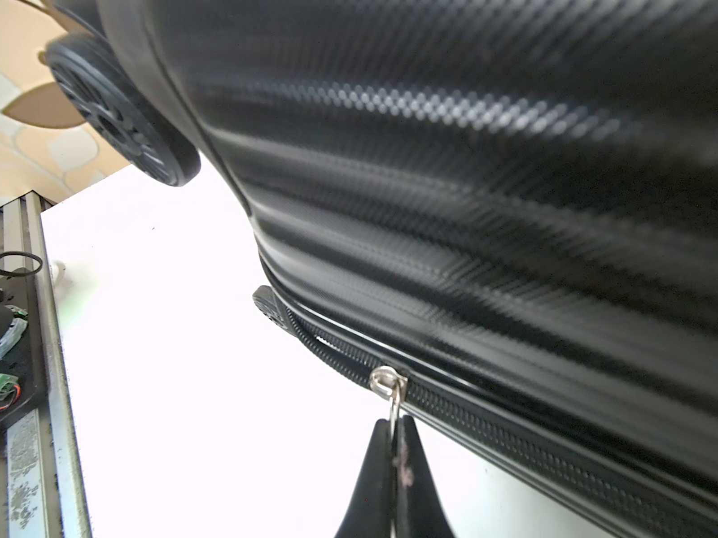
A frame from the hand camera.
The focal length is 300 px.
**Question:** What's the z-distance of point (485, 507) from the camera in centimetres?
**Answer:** Point (485, 507) appears at a camera distance of 16.2 cm.

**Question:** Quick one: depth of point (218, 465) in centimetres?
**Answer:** Point (218, 465) has a depth from the camera of 21.2 cm.

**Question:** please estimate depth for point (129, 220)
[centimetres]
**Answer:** Point (129, 220) appears at a camera distance of 41.7 cm.

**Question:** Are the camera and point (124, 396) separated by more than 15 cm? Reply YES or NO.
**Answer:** YES.

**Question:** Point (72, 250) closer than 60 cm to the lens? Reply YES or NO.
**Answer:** YES.

